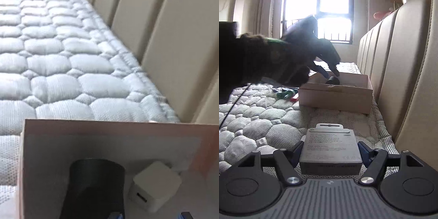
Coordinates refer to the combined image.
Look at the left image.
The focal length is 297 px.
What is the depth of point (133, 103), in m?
0.420
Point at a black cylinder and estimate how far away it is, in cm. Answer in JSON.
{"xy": [93, 195], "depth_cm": 23.0}
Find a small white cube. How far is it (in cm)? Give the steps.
Position in the image: (156, 191)
Edges: (140, 171), (168, 201)
Size in pixels = √((168 - 140)² + (201 - 171)²) = 41 px
Real size ≈ 4.0 cm
Distance = focal length × real size / size in pixels = 297 × 4.0 / 41 = 29.0 cm
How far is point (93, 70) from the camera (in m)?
0.476
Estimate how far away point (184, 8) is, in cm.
40.4
